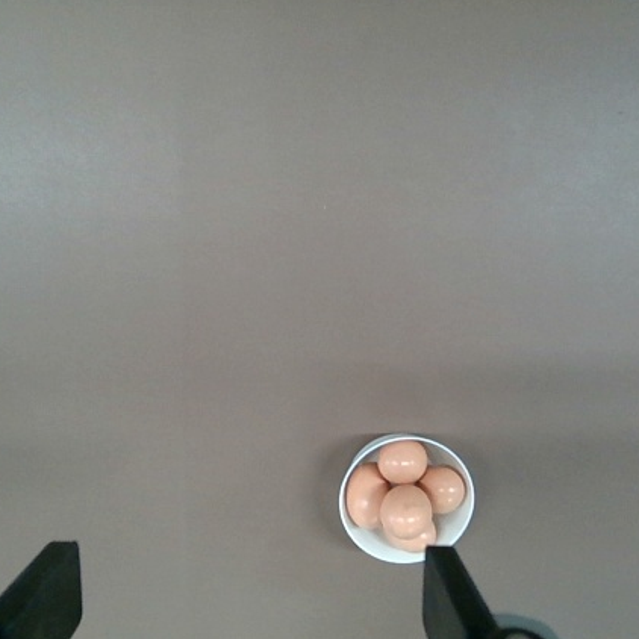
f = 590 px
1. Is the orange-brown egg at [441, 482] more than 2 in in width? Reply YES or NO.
NO.
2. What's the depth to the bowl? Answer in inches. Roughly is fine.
20
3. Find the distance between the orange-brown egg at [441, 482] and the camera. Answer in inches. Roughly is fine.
20
